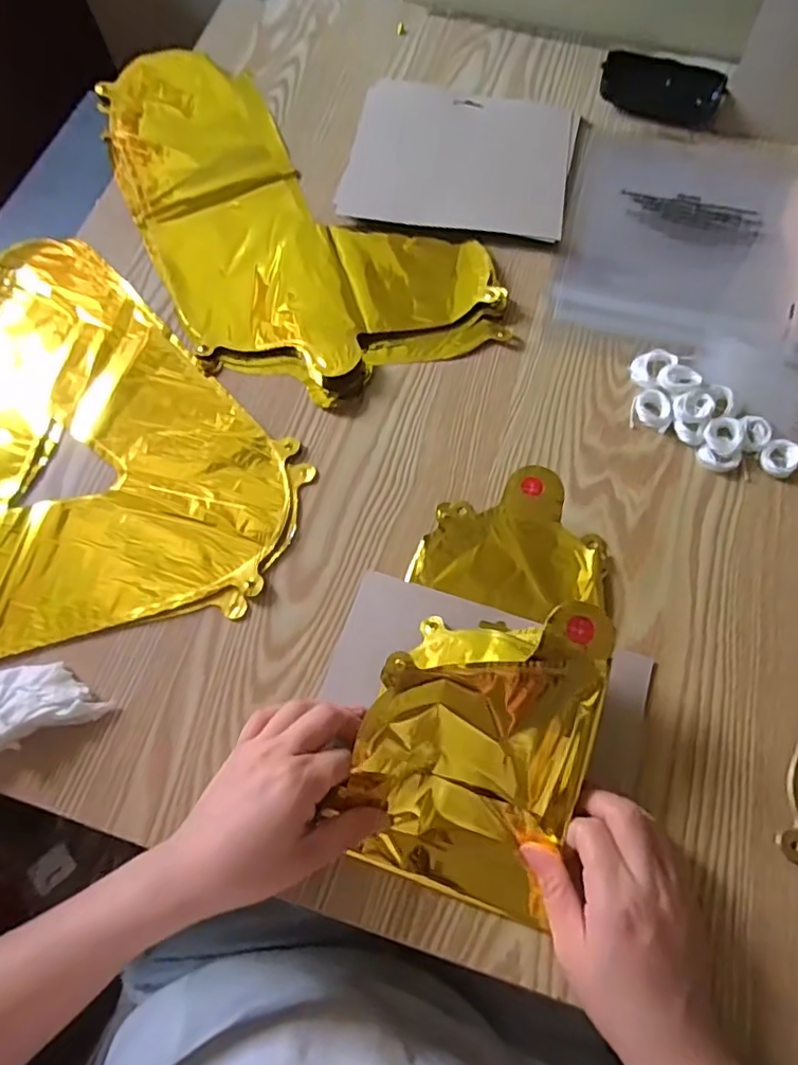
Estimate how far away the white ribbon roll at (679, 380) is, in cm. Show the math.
Edges: (656, 380), (702, 380)
Physical size ≈ 3.4 cm
Size in pixels = 702 - 656 = 46 px
Focal length ≈ 600 px
Depth = focal length * physical size / size in pixels = 600 * 3.4 / 46 = 44.3 cm
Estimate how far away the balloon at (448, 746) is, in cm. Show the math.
Edges: (583, 604), (497, 914)
Physical size ≈ 18.1 cm
Size in pixels = sqrt((583 - 497)^2 + (914 - 604)^2) = 322 px
Depth = focal length * physical size / size in pixels = 600 * 18.1 / 322 = 33.7 cm
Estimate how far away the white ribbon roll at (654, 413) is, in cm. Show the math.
Edges: (656, 388), (656, 432)
Physical size ≈ 3.2 cm
Size in pixels = 432 - 388 = 44 px
Depth = focal length * physical size / size in pixels = 600 * 3.2 / 44 = 43.6 cm
